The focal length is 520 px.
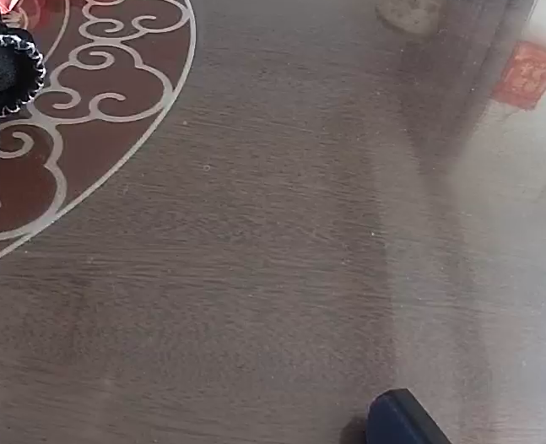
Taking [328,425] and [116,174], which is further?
[116,174]

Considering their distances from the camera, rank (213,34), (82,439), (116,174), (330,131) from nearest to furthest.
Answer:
(82,439)
(116,174)
(330,131)
(213,34)

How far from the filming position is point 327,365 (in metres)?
0.13

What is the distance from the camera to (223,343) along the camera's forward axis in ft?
0.41

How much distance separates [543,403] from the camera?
5.22 inches

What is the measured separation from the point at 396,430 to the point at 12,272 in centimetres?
10.3

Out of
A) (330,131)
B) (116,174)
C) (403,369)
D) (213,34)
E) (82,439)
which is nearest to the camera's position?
(82,439)

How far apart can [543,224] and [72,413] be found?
17.1cm

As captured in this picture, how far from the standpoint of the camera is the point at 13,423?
10.1cm

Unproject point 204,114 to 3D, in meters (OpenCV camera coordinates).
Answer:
(-0.023, -0.037, 0.176)

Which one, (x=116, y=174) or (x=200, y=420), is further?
(x=116, y=174)

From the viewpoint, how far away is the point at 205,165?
161 millimetres

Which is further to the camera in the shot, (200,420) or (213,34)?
(213,34)

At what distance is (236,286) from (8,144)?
8.8 centimetres

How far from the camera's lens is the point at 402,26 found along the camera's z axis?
25.0cm

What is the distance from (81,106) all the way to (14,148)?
2.9 cm

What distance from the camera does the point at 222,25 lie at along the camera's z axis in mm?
217

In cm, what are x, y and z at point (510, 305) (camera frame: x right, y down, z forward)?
(7.7, 2.5, 15.2)

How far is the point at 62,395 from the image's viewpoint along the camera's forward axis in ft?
0.35

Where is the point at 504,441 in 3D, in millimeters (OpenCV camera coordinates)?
(66, 57, 123)

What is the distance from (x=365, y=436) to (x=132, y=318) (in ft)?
0.21

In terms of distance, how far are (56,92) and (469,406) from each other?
168 mm

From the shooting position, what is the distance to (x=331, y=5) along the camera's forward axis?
0.25 meters
